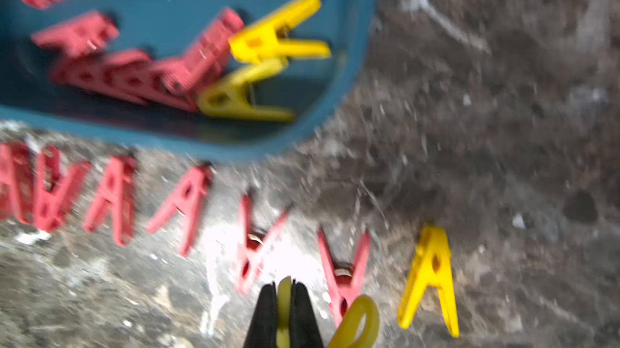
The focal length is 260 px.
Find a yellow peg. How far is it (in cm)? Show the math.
Pixel: (223, 98)
Endpoints: (240, 68), (247, 119)
Size in pixels = √((247 − 240)² + (119 − 68)²) = 51 px
Real size ≈ 2.8 cm
Distance = focal length × real size ÷ size in pixels = 260 × 2.8 ÷ 51 = 14.3 cm
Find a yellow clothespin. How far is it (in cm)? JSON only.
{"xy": [430, 267], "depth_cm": 14.1}
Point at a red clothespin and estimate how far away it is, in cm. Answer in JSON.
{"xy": [185, 200], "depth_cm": 16.4}
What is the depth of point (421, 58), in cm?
14.8
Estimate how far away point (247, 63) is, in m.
0.161
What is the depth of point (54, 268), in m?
0.196
